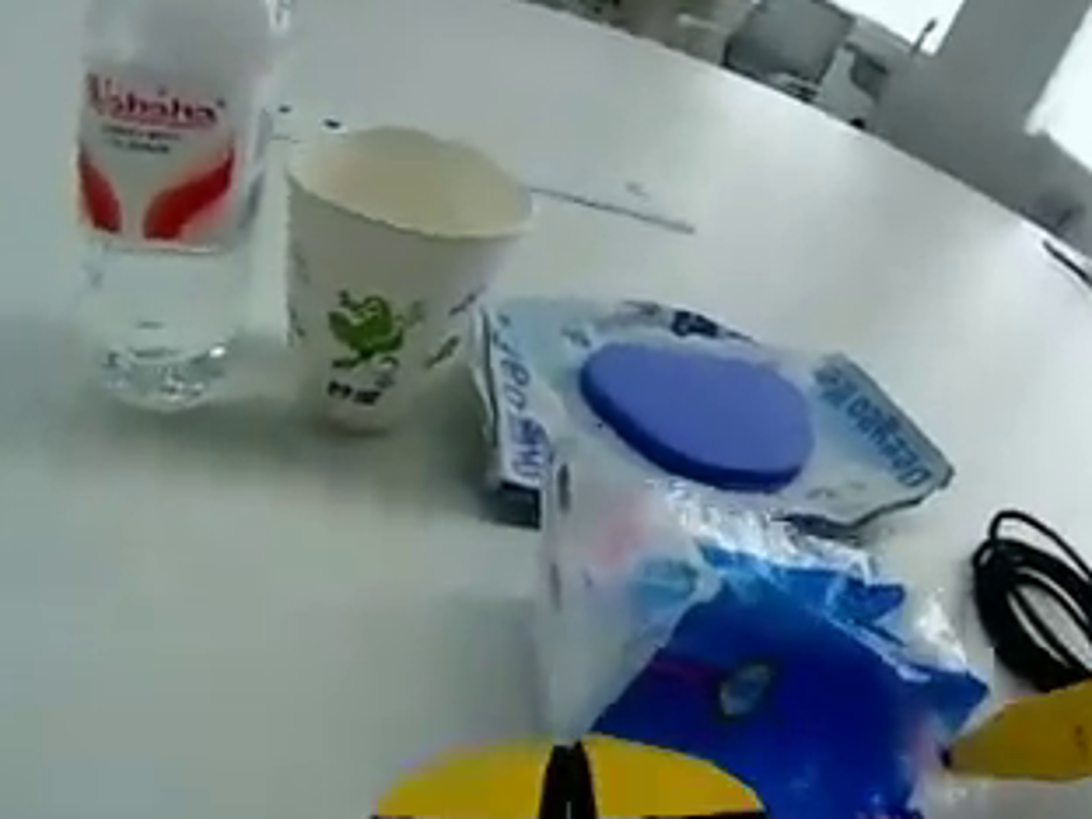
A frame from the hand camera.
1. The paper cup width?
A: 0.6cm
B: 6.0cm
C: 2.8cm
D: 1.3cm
B
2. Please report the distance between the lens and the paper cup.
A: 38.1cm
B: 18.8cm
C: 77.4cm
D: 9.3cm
B
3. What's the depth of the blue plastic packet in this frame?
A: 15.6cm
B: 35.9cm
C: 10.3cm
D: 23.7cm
A
